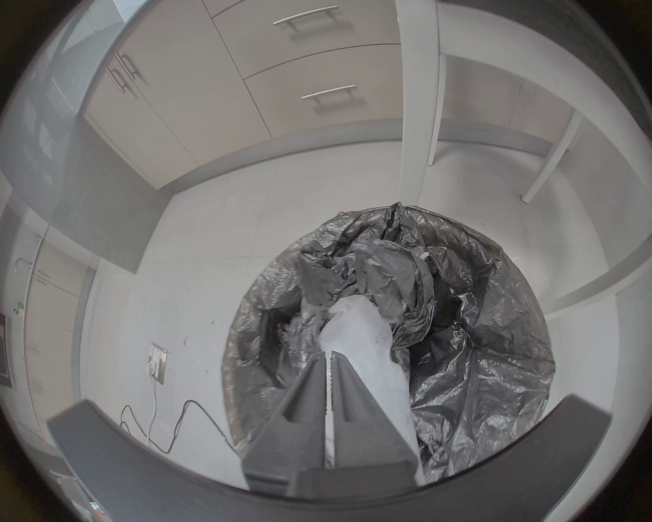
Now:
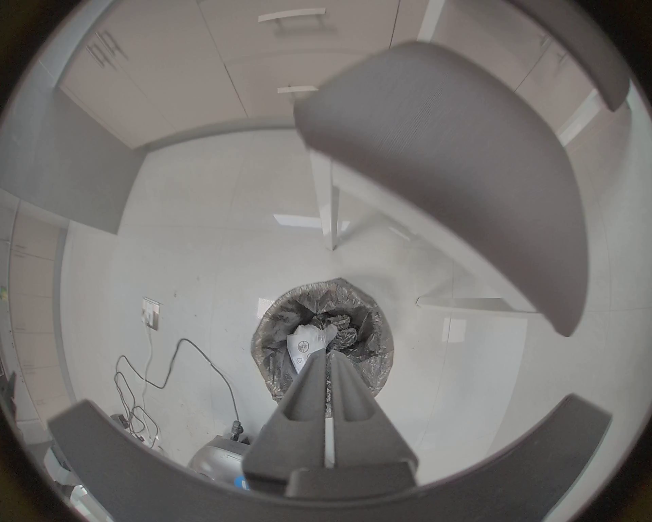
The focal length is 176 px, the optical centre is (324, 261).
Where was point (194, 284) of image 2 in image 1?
[207, 329]
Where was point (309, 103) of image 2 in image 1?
moved
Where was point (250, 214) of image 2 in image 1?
[280, 237]
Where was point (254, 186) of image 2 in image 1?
[284, 207]
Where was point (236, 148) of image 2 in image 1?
[262, 175]
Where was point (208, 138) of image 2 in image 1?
[233, 172]
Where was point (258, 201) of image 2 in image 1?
[290, 222]
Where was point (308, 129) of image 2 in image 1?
moved
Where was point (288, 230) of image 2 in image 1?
hidden
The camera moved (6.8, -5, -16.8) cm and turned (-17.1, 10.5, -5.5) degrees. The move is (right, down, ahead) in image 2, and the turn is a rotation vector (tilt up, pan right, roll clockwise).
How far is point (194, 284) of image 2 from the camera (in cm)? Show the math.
Match in image 1: (207, 329)
Lens distortion: too large to triangulate
Depth by eye ~ 53.8 cm
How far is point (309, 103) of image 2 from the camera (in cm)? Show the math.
Match in image 1: it moved, so can't triangulate
Depth by eye ~ 10.0 cm
